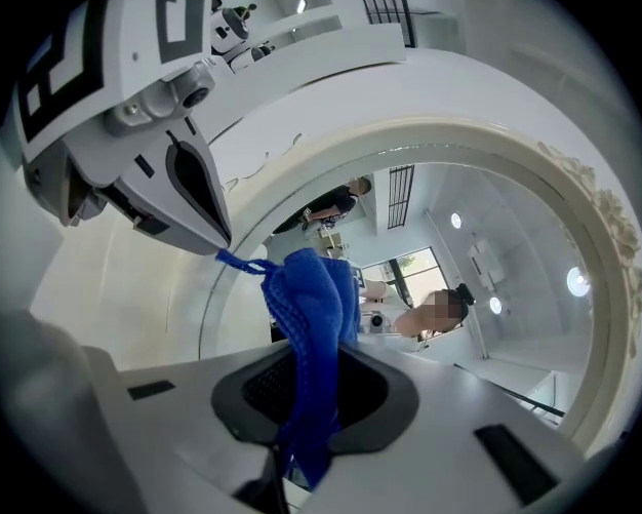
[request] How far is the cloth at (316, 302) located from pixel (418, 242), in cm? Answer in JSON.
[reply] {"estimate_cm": 692.3}
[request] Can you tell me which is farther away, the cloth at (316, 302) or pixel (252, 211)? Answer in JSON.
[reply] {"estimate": "pixel (252, 211)"}
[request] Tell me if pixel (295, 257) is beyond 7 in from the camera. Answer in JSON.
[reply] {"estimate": false}
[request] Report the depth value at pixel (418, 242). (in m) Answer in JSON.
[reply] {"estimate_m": 5.703}
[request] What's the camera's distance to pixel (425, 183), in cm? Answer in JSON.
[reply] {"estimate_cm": 408.7}
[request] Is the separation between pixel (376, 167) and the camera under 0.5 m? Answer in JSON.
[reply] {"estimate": true}
